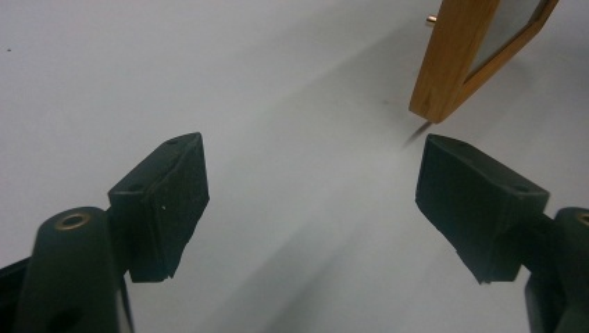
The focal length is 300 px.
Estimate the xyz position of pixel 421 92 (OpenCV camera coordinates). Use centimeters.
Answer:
(7.3, -4.2, 17.0)

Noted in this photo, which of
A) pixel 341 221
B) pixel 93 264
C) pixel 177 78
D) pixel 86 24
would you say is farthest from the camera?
pixel 86 24

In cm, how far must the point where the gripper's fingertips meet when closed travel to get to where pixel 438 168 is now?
4.0

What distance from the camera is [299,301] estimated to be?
12.6cm

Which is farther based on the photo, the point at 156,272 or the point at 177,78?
the point at 177,78

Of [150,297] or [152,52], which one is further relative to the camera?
[152,52]

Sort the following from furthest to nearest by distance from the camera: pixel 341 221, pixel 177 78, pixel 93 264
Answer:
pixel 177 78, pixel 341 221, pixel 93 264

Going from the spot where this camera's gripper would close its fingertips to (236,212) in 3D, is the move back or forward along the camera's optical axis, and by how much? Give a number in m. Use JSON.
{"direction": "forward", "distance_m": 0.036}

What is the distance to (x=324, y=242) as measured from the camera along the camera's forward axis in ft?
0.473

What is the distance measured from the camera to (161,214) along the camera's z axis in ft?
0.243

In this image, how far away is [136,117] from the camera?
0.181 metres

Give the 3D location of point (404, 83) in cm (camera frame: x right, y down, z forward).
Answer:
(8.5, -6.3, 22.9)

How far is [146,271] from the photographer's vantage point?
0.076 meters

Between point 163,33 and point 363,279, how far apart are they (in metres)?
0.230

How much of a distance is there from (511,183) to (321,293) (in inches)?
3.40

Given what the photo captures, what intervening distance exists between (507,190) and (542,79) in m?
0.255

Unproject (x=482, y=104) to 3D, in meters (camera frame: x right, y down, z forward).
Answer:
(0.142, -0.046, 0.223)

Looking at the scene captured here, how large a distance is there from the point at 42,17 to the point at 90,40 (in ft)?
0.180

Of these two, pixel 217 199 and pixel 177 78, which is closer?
pixel 217 199

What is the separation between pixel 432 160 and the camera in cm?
9.6

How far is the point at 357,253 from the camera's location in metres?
0.142

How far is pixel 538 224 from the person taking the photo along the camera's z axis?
0.233 ft

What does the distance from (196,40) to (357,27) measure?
144 millimetres

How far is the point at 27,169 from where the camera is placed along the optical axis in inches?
6.01

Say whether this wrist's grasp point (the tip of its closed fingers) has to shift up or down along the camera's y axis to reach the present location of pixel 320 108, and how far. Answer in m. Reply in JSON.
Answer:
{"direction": "up", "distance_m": 0.045}

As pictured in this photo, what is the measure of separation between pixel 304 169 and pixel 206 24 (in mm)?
167

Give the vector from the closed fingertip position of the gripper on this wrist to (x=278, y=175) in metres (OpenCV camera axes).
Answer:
(-0.019, -0.001, 0.053)
